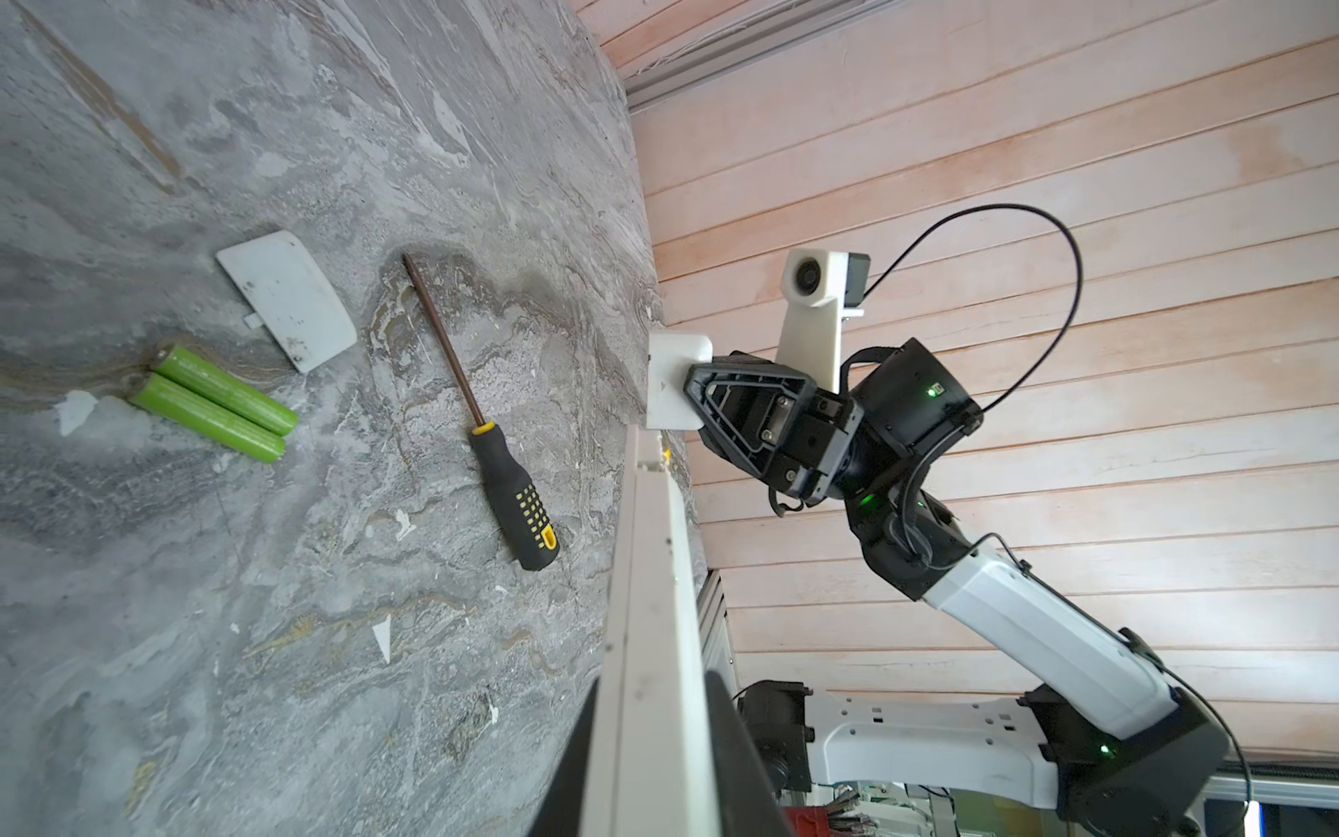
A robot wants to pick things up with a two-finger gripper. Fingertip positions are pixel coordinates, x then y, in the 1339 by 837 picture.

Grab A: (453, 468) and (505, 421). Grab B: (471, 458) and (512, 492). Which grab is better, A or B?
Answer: A

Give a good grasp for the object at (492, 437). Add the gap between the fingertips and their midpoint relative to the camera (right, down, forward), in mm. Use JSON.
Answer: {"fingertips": [[458, 483], [513, 437]], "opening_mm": 58, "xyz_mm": [-104, 15, 291]}

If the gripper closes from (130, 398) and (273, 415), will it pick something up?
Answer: No

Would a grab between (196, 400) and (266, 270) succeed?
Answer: No

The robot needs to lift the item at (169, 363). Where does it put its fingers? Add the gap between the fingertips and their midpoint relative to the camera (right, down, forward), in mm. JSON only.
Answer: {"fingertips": [[183, 469], [246, 359]], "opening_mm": 44, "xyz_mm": [-156, -7, 167]}

